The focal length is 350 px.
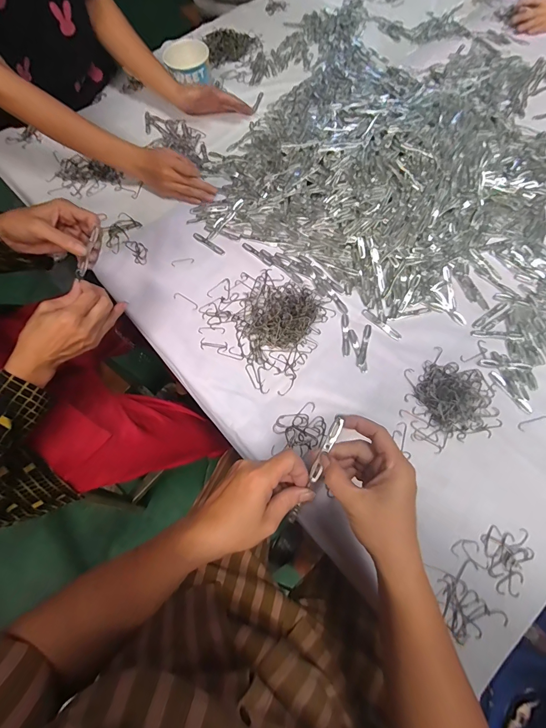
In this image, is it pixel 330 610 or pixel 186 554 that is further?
pixel 330 610

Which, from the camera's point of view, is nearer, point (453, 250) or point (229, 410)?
point (229, 410)

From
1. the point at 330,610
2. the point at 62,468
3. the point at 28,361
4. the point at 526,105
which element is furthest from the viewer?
the point at 526,105

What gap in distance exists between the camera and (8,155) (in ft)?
2.39

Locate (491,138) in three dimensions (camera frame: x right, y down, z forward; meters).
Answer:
(0.378, -0.392, 0.604)

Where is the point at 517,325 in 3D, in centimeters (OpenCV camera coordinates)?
(36.0, -5.6, 51.2)

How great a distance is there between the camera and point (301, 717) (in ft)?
1.05

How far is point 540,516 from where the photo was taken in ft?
1.36

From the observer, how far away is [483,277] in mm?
551

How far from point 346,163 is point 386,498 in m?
0.54

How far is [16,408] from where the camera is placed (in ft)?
1.36

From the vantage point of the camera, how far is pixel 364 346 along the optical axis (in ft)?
1.68

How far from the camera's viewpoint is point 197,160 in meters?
0.69

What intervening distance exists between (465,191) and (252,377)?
0.47 metres

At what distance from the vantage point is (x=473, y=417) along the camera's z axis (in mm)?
463

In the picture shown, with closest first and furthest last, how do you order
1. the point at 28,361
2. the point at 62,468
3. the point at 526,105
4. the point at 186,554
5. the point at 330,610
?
the point at 186,554 → the point at 28,361 → the point at 330,610 → the point at 62,468 → the point at 526,105

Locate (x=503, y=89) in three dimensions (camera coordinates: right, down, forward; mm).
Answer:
(471, -562, 712)

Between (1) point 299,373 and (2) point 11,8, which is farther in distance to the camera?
(2) point 11,8

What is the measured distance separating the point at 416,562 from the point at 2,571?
4.127 ft

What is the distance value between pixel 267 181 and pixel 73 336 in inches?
16.79

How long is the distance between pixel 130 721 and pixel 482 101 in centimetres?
99.5

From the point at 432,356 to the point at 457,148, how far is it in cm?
36.0

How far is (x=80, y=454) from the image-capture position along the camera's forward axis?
561mm
